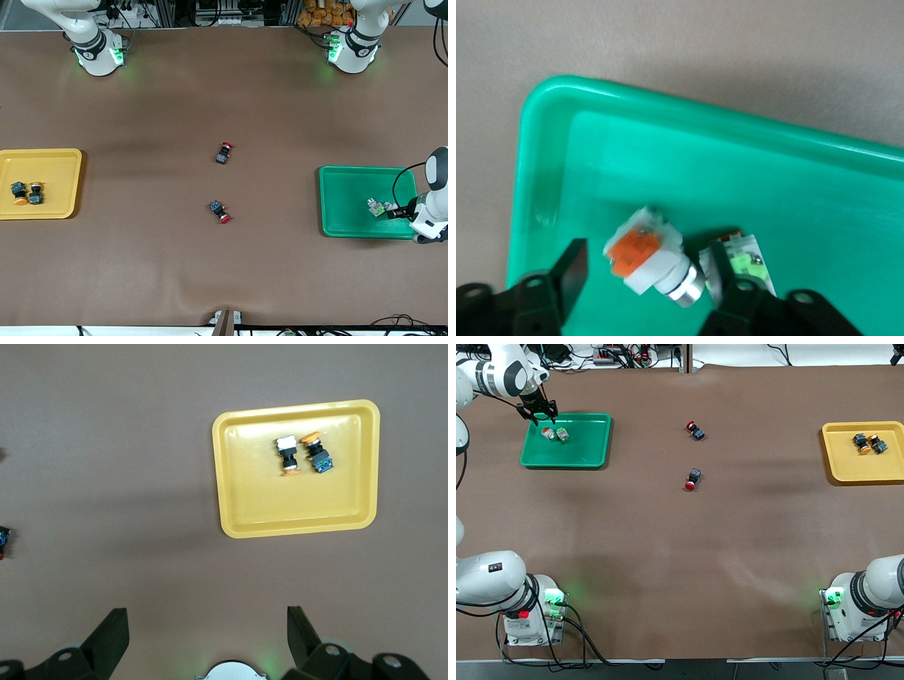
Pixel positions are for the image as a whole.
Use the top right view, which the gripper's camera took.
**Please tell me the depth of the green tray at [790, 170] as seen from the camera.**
The camera is 7.5 inches from the green tray at [790, 170].

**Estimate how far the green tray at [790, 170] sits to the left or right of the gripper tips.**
3.4 inches right to line up with the green tray at [790, 170].

